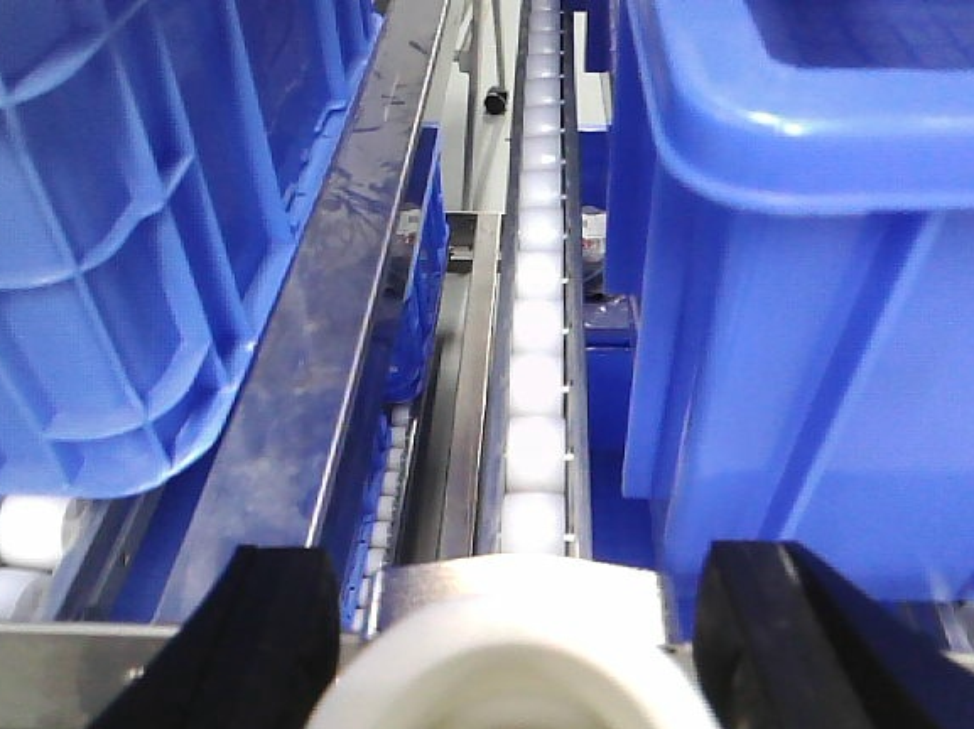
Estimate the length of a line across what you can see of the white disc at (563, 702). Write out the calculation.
Physical span ≈ 4.0 cm
Edge pixels: (319, 702), (703, 702)
Apparent span = 703 − 319 = 384 px
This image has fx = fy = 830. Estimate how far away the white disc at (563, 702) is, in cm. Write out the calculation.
Distance from the camera = focal length × physical span / apparent span = 830 × 4.0 / 384 = 8.6 cm
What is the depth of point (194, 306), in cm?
26.5
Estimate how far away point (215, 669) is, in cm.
8.5
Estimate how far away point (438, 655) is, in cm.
9.0
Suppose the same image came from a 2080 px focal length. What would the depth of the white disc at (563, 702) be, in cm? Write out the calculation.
Distance from the camera = focal length × physical span / apparent span = 2080 × 4.0 / 384 = 21.7 cm
